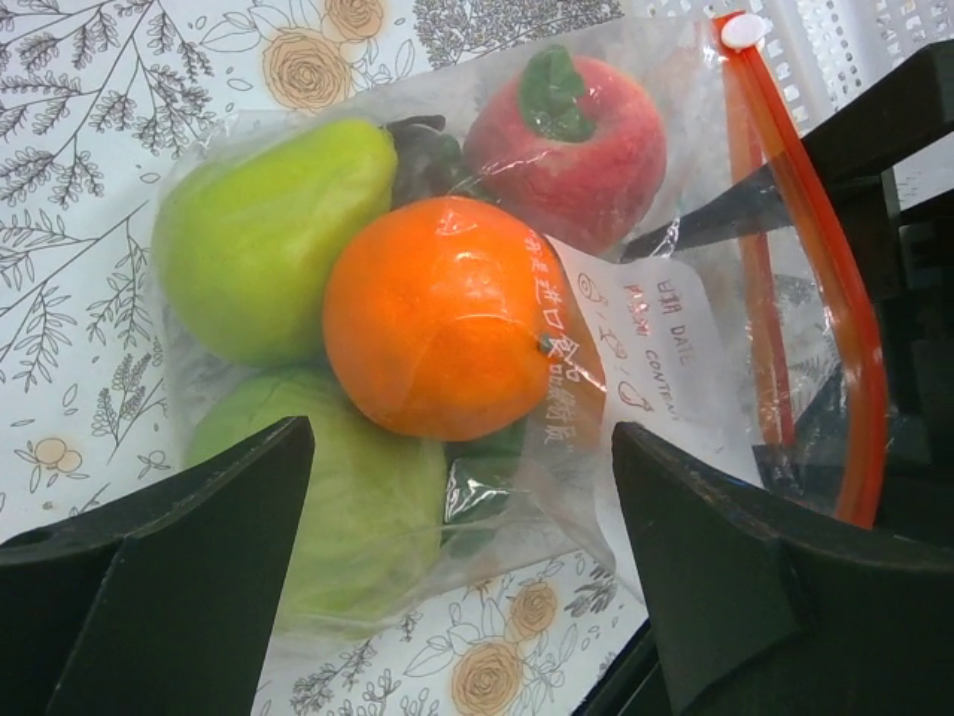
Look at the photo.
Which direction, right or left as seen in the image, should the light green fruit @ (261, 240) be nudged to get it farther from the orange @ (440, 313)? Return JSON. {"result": "left"}
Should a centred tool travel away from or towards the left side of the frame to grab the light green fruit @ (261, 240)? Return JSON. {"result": "towards"}
